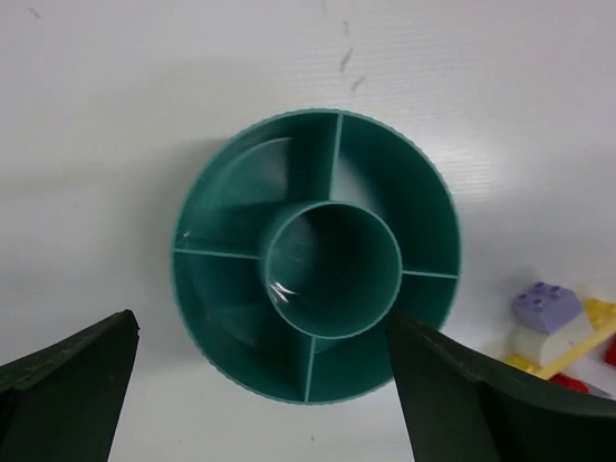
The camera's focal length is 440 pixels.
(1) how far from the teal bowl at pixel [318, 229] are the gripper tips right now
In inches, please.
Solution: 5.5
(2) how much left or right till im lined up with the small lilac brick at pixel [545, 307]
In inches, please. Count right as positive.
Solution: 7.8
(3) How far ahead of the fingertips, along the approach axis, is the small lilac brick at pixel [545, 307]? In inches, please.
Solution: 3.8
